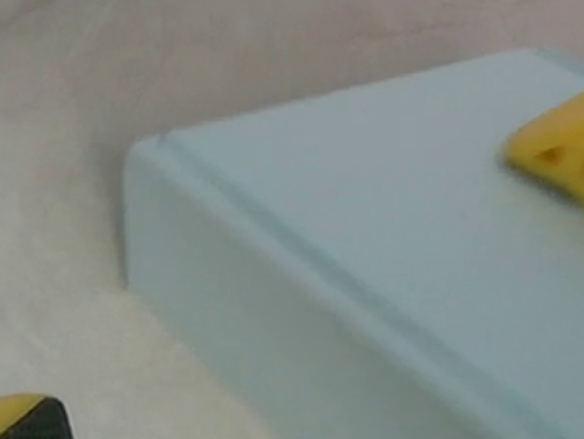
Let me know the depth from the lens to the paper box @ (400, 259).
0.139 m.
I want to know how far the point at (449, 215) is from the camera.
0.153 m.
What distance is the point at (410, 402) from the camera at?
0.123 m.
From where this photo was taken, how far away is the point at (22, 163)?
0.170 m.
